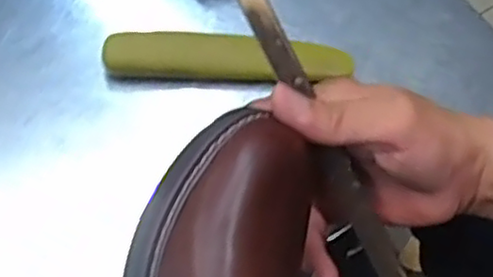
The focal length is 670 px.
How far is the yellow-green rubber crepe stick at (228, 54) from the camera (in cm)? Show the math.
Edges: (102, 54), (354, 62)
Actual span ≈ 17.4 cm
Span in the image = √((354 − 102)² + (62 − 54)²) = 252 px
Depth = focal length × actual span / span in the image = 670 × 17.4 / 252 = 46.3 cm
